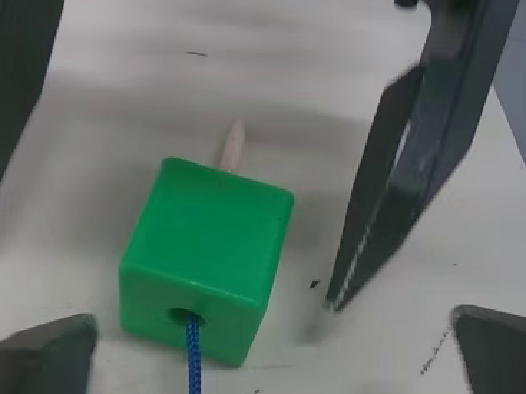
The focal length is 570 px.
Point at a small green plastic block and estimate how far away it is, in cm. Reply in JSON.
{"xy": [204, 250], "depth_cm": 10.8}
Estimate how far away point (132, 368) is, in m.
0.121
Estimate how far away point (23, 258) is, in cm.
13.2
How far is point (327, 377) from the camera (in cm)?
12.6
